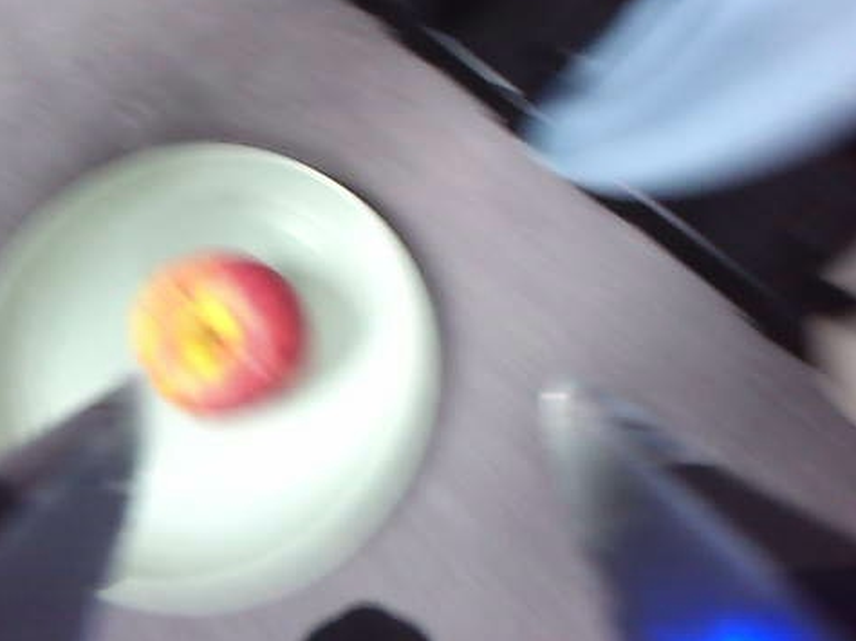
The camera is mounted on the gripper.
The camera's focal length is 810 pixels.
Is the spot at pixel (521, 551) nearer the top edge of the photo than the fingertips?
No.
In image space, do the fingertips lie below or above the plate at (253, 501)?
Above.
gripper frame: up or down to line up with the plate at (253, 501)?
Down.
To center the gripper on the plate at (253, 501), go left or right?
Left.
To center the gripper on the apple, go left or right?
Left.
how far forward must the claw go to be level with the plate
17.2 cm.
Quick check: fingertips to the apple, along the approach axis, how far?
18.0 cm.
